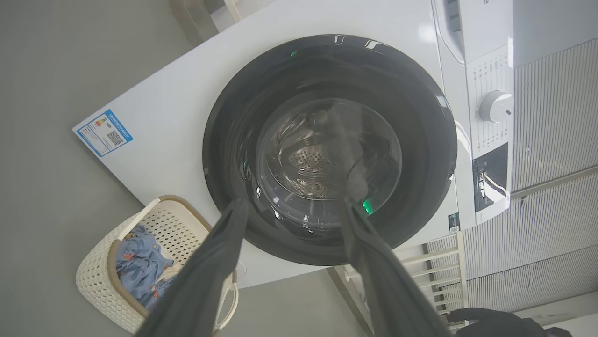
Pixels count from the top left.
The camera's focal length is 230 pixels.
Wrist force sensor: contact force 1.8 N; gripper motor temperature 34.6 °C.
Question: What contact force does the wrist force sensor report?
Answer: The wrist force sensor reports a contact force of 1.8 N.

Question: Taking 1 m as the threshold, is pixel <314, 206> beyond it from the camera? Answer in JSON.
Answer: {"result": false}

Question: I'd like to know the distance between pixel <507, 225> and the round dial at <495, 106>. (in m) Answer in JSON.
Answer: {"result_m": 1.828}

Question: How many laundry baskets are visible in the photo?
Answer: There is one laundry basket visible.

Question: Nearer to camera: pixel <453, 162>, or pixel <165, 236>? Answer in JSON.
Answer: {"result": "pixel <453, 162>"}

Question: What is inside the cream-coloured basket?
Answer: Blue clothing or fabric

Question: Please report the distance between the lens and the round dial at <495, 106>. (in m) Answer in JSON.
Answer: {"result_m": 0.402}

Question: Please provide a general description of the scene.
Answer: A white front-loading appliance with a large, dark-rimmed round door stands on a grey floor, and it appears rotated in the view. A woven-style laundry container holding fabric is near it, and dark gripper fingers extend into the foreground.

